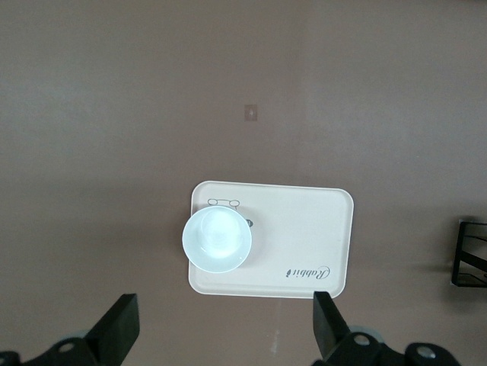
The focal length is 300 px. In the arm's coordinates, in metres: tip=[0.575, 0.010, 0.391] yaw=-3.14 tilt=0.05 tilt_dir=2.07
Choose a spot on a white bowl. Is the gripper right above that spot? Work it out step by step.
White bowl: at (217, 235)
Going straight down, the gripper lands at: (235, 192)
Gap right in the image ≈ -0.036 m
Gap up in the image ≈ -0.078 m
Image right, in the arm's axes = (cos(yaw), sin(yaw)) = (cos(-3.14), sin(-3.14)) = (-1.000, -0.002)
Image up, in the arm's axes = (-sin(yaw), cos(yaw)) = (0.002, -1.000)
Move = gap right × image right + gap up × image up = -0.036 × (-1.000, -0.002) + (-0.078) × (0.002, -1.000) = (0.036, 0.078) m
New position = tip + move = (0.575, 0.010) + (0.036, 0.078) = (0.611, 0.088) m
Distance to move = √(0.036² + 0.078²) = 0.086 m
Lined up (within 0.02 m)? 0.086 ≥ 0.02, so no
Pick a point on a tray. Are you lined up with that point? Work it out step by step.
Tray: at (301, 224)
Going straight down, the gripper lands at: (235, 192)
Gap right in the image ≈ 0.125 m
Gap up in the image ≈ -0.065 m
Image right, in the arm's axes = (cos(yaw), sin(yaw)) = (cos(-3.14), sin(-3.14)) = (-1.000, -0.002)
Image up, in the arm's axes = (-sin(yaw), cos(yaw)) = (0.002, -1.000)
Move = gap right × image right + gap up × image up = 0.125 × (-1.000, -0.002) + (-0.065) × (0.002, -1.000) = (-0.125, 0.065) m
New position = tip + move = (0.575, 0.010) + (-0.125, 0.065) = (0.450, 0.075) m
Distance to move = √((-0.125)² + 0.065²) = 0.141 m
Lined up (within 0.02 m)? 0.141 ≥ 0.02, so no
